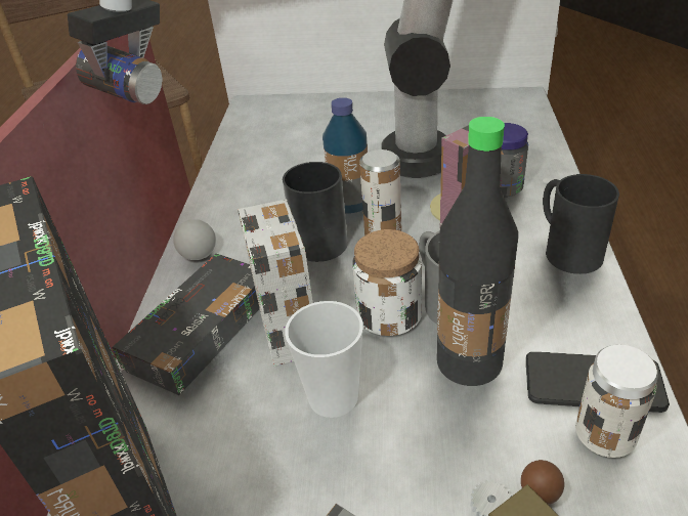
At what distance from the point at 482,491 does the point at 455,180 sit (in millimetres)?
365

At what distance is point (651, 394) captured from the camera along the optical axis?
22.17 inches

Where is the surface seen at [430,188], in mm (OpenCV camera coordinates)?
(139, -110, 1009)

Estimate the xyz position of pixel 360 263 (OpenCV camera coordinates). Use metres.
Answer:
(0.019, 0.006, 0.713)

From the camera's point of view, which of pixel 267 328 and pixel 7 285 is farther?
pixel 267 328

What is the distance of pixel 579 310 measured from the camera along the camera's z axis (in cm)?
77.4

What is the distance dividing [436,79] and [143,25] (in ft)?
1.429

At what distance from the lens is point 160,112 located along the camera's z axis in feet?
4.372

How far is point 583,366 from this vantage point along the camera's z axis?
2.285 ft

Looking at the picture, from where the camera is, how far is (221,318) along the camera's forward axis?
75.7cm

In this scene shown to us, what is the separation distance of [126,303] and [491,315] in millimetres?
747

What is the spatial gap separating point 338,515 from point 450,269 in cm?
25.0

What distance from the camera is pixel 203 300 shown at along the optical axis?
78.5 centimetres

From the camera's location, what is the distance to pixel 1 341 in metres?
0.360

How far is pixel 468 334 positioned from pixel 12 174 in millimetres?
606

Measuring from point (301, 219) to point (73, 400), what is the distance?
19.92 inches

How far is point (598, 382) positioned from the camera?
570 millimetres

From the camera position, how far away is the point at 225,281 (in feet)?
2.658

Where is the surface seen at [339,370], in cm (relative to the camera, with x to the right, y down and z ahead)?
(-0.4, 11.0, 62.5)
